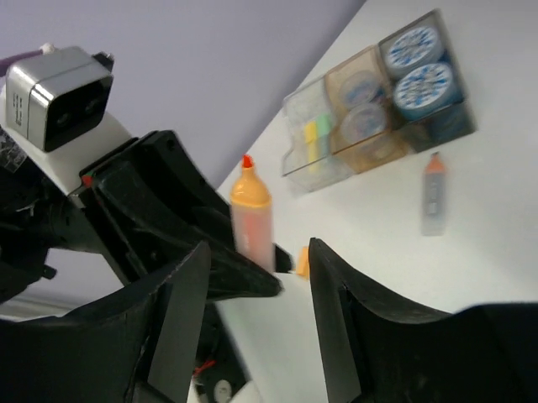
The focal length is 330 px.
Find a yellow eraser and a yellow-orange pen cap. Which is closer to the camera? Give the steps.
Yellow eraser: pixel (303, 274), depth ≈ 44.4 cm
Yellow-orange pen cap: pixel (249, 192), depth ≈ 16.9 cm
Depths: 16.9 < 44.4
Answer: yellow-orange pen cap
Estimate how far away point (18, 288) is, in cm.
25.8
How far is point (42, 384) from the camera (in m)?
0.04
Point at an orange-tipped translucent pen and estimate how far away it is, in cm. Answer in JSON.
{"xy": [434, 207], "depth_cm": 36.1}
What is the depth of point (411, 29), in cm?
41.8
